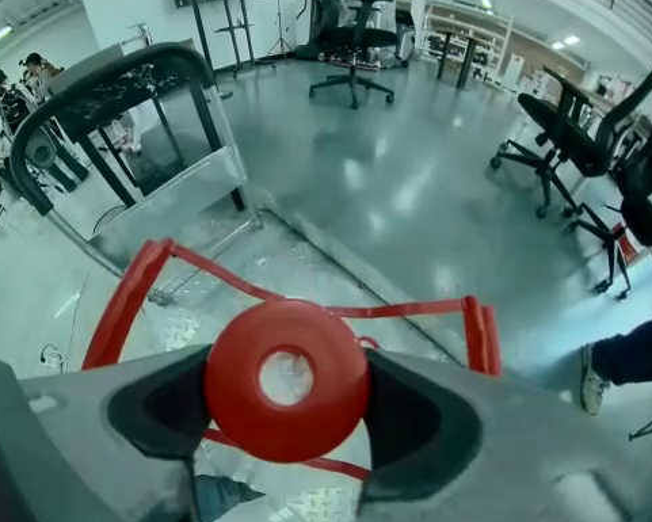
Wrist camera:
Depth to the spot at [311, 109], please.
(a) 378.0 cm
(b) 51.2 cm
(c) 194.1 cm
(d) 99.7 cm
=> d
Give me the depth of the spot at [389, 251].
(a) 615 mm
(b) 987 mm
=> a
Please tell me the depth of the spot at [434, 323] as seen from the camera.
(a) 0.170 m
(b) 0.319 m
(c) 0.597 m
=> c
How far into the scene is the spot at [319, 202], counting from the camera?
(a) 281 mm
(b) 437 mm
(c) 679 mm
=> c
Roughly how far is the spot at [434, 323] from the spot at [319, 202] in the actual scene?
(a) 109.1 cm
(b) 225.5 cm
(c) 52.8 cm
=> c
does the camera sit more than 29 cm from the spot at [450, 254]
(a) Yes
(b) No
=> a
